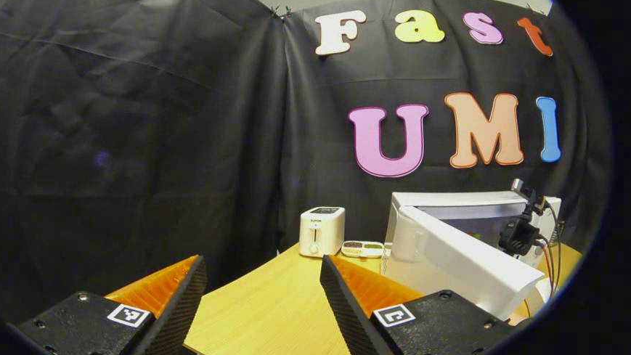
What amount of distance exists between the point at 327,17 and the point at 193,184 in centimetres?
112.7

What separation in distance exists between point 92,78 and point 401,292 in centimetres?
60.5

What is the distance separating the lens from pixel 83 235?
0.279 meters

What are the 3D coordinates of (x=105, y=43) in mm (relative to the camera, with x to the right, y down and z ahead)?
(-449, -342, 269)

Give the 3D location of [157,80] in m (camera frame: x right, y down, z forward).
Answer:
(-0.379, -0.273, 0.427)

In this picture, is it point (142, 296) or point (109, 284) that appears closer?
point (142, 296)

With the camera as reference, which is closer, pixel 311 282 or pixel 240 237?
pixel 311 282

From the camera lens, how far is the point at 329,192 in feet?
3.132

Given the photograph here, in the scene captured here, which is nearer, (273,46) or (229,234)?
(229,234)

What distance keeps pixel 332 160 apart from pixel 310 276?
0.537 metres

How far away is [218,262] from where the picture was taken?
0.645 metres

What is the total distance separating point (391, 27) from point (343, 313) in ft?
3.802

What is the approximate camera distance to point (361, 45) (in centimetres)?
88.0

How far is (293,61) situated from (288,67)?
0.047 metres

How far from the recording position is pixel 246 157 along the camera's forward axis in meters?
0.772

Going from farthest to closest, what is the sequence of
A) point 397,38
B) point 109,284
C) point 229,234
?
1. point 397,38
2. point 229,234
3. point 109,284

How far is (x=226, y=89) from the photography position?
25.96 inches

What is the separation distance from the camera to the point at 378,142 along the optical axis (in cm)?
86.2

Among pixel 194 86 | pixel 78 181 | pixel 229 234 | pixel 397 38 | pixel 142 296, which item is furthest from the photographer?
pixel 397 38

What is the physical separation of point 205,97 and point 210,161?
8.58 inches

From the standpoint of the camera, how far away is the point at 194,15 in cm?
48.8

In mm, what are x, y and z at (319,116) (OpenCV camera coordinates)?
(25, -291, 955)

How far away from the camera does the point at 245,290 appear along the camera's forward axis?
457 millimetres
